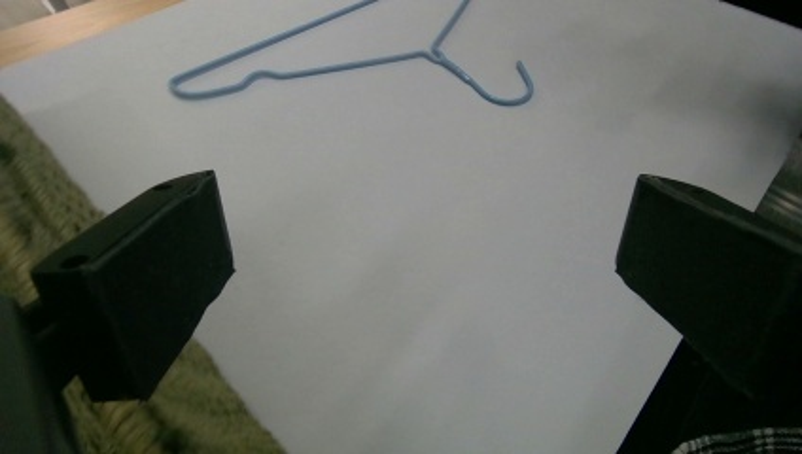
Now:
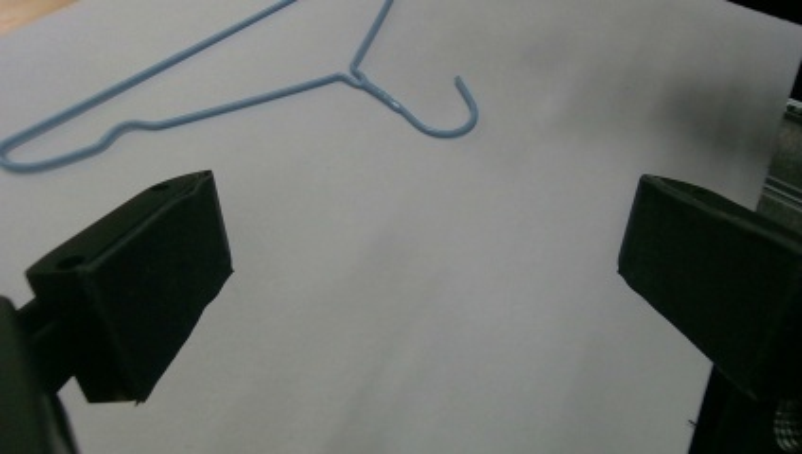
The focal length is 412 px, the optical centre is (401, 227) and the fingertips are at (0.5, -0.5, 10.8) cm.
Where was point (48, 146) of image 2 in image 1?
[206, 82]
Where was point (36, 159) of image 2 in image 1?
[197, 90]
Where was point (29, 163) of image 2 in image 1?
[192, 92]
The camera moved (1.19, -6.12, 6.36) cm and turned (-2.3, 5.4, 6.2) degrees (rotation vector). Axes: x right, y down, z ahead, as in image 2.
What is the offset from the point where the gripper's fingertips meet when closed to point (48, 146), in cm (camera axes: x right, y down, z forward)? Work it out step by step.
Match in image 1: (206, 82)
Lens distortion: small
With the camera's turn undone = (206, 82) rotated by (2.3, -5.4, -6.2) degrees = (136, 81)
Disparity in x = 136 − 48 = 88 px
Pixels from centre = 136 − 401 = -265 px
Depth = (focal length × move right − pixels from centre × move ahead) ÷ disparity = (412 × 1.19 − (-265) × 6.36) ÷ 88 = (490.28 − (-1685.4)) ÷ 88 = 2175.68 ÷ 88 = 24.7 cm
Right of the camera ≈ -21.4 cm
Down from the camera ≈ -4.9 cm
Offset = (right, down, depth) − fingertips = (-21.4, -4.9, 24.7) − (0.5, -0.5, 10.8) = (-21.9, -4.4, 13.9) cm
If I closed now, would that point be between the fingertips? no
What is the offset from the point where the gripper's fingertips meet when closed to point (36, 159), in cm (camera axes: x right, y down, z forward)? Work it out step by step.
Match in image 1: (197, 90)
Lens distortion: small
With the camera's turn undone = (197, 90) rotated by (2.3, -5.4, -6.2) degrees = (127, 90)
Disparity in x = 127 − 36 = 91 px
Pixels from centre = 127 − 401 = -274 px
Depth = (focal length × move right − pixels from centre × move ahead) ÷ disparity = (412 × 1.19 − (-274) × 6.36) ÷ 91 = (490.28 − (-1742.64)) ÷ 91 = 2232.92 ÷ 91 = 24.5 cm
Right of the camera ≈ -21.9 cm
Down from the camera ≈ -4.1 cm
Offset = (right, down, depth) − fingertips = (-21.9, -4.1, 24.5) − (0.5, -0.5, 10.8) = (-22.4, -3.6, 13.7) cm
If I closed now, would that point be between the fingertips? no
